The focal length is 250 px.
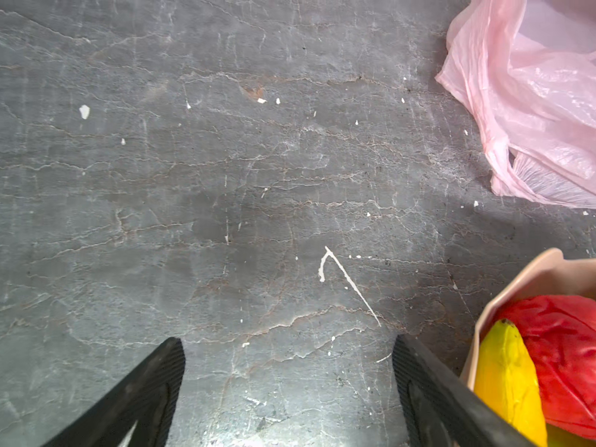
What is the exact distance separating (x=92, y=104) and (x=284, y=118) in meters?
0.144

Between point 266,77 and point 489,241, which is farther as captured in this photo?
point 489,241

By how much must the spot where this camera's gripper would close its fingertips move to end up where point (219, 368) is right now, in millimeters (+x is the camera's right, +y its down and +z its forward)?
(-48, 41, 69)

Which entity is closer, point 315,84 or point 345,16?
point 315,84

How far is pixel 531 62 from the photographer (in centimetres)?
20.0

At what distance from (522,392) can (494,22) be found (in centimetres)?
25.2

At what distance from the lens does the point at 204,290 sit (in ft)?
0.563

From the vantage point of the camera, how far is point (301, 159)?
20.7 centimetres

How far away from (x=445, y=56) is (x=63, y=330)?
395mm

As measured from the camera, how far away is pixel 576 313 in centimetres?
16.0

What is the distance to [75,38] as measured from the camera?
0.182m

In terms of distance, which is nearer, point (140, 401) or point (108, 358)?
point (140, 401)

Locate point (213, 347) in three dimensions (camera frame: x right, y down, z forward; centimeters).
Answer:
(-5.6, 7.6, 16.7)

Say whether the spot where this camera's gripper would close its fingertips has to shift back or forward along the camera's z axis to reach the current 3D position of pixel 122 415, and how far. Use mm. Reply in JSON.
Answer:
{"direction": "back", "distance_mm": 29}

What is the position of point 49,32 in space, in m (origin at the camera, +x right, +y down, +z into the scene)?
(-0.189, -0.136, 0.179)

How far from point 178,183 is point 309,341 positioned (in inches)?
5.64

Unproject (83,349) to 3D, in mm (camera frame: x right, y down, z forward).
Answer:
(-130, 71, 150)

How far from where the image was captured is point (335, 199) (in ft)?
0.678

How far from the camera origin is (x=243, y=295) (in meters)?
0.177

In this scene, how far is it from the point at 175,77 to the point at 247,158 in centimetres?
8.6

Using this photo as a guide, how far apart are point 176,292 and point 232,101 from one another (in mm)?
145

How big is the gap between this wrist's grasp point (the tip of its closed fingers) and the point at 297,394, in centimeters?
9.8

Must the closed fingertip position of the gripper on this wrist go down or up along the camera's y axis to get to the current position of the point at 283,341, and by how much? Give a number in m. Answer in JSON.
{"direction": "down", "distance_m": 0.029}

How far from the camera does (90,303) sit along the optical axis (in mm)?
155

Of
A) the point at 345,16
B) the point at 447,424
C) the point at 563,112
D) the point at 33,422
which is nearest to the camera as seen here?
the point at 447,424

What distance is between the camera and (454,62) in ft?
0.735

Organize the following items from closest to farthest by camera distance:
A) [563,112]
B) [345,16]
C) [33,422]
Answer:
[33,422] → [563,112] → [345,16]
